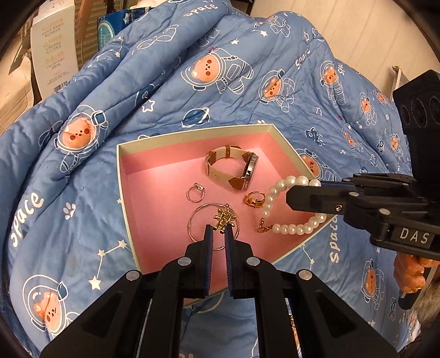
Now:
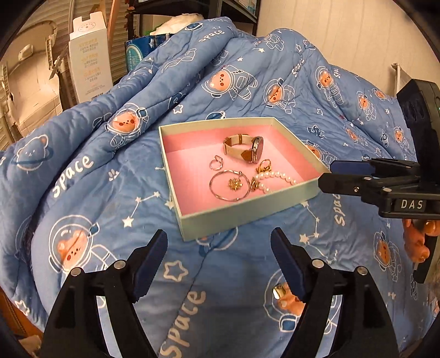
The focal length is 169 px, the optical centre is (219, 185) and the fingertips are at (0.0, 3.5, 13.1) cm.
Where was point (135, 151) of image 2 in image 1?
[93, 171]
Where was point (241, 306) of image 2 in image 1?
out of view
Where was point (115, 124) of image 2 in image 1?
[65, 138]
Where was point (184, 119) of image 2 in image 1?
[156, 119]
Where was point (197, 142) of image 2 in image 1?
[170, 158]
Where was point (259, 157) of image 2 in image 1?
[251, 180]
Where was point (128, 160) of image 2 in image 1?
[84, 188]
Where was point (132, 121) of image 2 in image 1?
[87, 130]
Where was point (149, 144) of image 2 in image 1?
[109, 159]
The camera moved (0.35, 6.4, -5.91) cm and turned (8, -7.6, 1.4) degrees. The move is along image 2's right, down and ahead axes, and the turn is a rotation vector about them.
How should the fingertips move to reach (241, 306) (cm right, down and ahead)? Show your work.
In image 1: out of view, so can't triangulate
Estimated depth ≈ 12.3 cm
Right of the camera ≈ 2.0 cm
Down from the camera ≈ 10.8 cm
From the fingertips = (right, down, depth) − fingertips = (2.0, 10.8, 12.3) − (0.0, 3.5, 13.1) = (2.0, 7.3, -0.8) cm
If I closed now, would that point be between the fingertips? no
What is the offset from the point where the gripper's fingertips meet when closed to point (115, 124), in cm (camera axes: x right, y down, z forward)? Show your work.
In image 1: (65, 138)
Lens distortion: noticeable, but triangulation still works here
Corrected for the turn = (65, 138) rotated by (-8, 7.6, -1.4) degrees = (104, 169)
Disparity in y = 169 − 124 = 45 px
Pixels from centre = 169 − 185 = -16 px
Depth = (focal length × move down − pixels from centre × move ahead) ÷ disparity = (169 × 6.4 − (-16) × (-5.91)) ÷ 45 = (1081.6 − 94.56) ÷ 45 = 987.04 ÷ 45 = 21.9 cm
Right of the camera ≈ -16.6 cm
Down from the camera ≈ -9.6 cm
From the fingertips = (right, down, depth) − fingertips = (-16.6, -9.6, 21.9) − (0.0, 3.5, 13.1) = (-16.6, -13.1, 8.8) cm
If I closed now, would that point be between the fingertips? no
